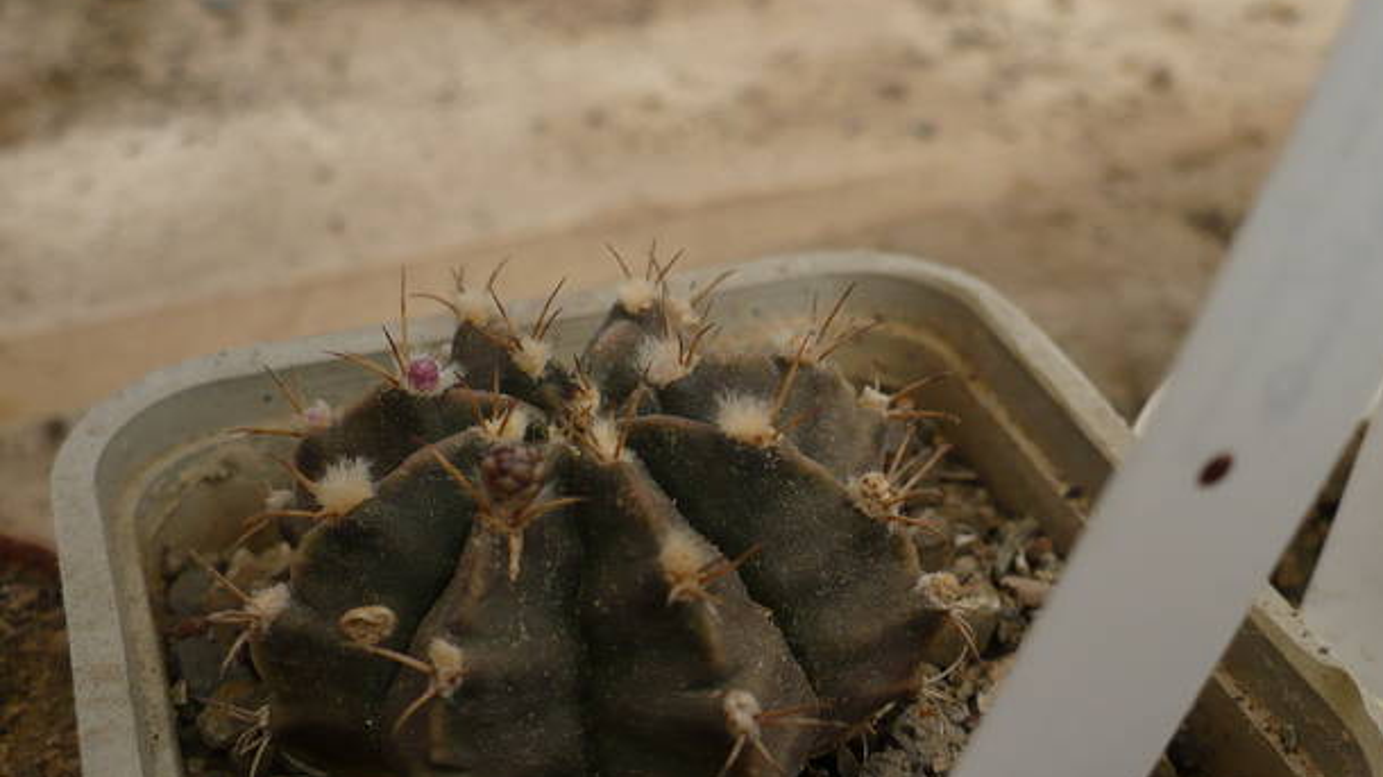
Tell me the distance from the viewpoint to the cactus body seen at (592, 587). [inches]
The depth is 5.0 inches.
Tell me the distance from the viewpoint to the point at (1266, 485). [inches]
The depth is 4.1 inches.
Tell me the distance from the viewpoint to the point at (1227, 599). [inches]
The depth is 4.2 inches.
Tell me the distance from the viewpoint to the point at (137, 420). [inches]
The depth is 6.1 inches.
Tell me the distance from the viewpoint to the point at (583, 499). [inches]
The depth is 5.0 inches.
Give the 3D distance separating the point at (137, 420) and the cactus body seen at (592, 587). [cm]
Best guess: 4.4 centimeters.
